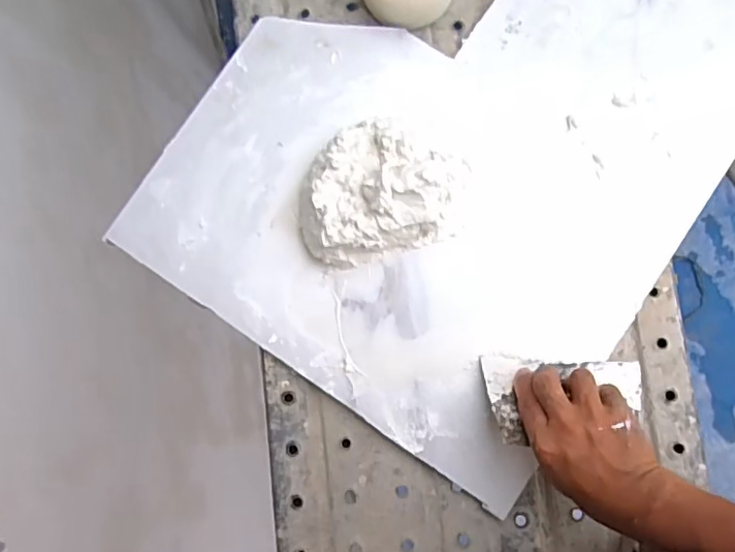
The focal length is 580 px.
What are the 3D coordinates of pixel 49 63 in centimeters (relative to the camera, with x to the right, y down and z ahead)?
(-75.3, -50.5, 146.3)

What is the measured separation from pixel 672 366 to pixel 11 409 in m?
1.09

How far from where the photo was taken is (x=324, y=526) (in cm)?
59.5

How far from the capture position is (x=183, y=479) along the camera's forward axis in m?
1.64

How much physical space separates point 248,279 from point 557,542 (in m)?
0.41

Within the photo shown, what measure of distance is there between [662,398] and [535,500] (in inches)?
6.46

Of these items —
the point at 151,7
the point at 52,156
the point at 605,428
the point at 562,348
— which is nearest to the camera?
the point at 605,428

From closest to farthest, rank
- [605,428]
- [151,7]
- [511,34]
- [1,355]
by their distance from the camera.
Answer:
[605,428] < [511,34] < [1,355] < [151,7]

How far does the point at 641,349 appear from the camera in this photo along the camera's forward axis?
22.76 inches

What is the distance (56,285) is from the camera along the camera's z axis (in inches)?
50.33

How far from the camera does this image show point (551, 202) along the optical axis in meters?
0.60

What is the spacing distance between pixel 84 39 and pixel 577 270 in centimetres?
159.0

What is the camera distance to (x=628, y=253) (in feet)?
1.91

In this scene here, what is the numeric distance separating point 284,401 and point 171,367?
129.4cm

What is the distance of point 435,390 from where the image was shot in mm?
578

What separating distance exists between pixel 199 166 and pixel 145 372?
3.363 ft

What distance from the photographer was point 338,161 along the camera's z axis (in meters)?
0.58

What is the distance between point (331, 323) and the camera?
0.60 meters

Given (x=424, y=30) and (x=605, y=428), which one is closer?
(x=605, y=428)

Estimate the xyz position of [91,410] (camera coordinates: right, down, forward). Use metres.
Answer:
(-0.593, 0.293, 1.303)

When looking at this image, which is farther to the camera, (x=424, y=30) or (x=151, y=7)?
(x=151, y=7)

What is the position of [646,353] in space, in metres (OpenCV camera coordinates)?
(0.287, 0.079, 0.577)

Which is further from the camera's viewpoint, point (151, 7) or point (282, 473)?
point (151, 7)
